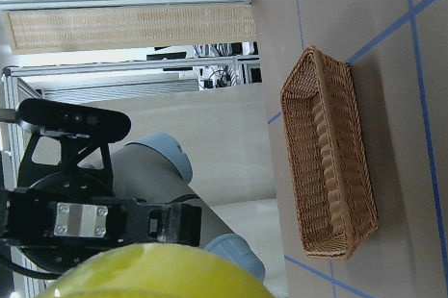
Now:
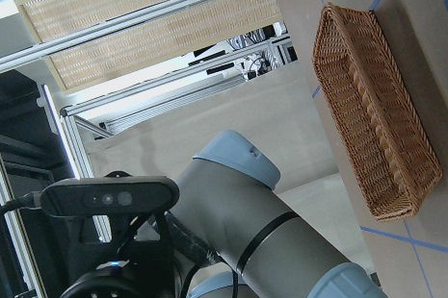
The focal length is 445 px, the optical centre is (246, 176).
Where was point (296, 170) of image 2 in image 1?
[232, 187]
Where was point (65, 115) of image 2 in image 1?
[9, 75]
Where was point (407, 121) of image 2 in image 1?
[358, 172]
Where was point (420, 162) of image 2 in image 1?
[361, 212]
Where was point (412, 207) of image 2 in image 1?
[347, 251]
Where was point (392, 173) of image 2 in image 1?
[330, 214]
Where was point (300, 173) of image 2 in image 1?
[235, 191]
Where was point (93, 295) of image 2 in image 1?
moved
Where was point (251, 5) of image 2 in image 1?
[227, 18]
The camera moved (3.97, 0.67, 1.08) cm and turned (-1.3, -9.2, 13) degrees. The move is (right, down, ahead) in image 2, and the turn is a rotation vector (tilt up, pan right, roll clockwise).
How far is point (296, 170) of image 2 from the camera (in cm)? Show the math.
Same point in image 1: (232, 187)
Lens distortion: small
With the camera's turn undone = (232, 187) rotated by (1.3, 9.2, -13) degrees = (305, 172)
Parallax in x = 305 - 296 = 9 px, too small to triangulate
Depth by eye: about 178.9 cm
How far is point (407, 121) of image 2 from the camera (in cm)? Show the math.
Same point in image 1: (358, 172)
Lens distortion: small
With the camera's turn undone = (358, 172) rotated by (1.3, 9.2, -13) degrees = (432, 127)
Parallax in x = 432 - 407 = 25 px
Pixels from centre = 432 - 246 = 186 px
Depth = (focal length * move right - pixels from centre * move ahead) / parallax = (445 * 3.97 - 186 * 1.08) / 25 = (1766.65 - 200.88) / 25 = 1565.77 / 25 = 62.6 cm
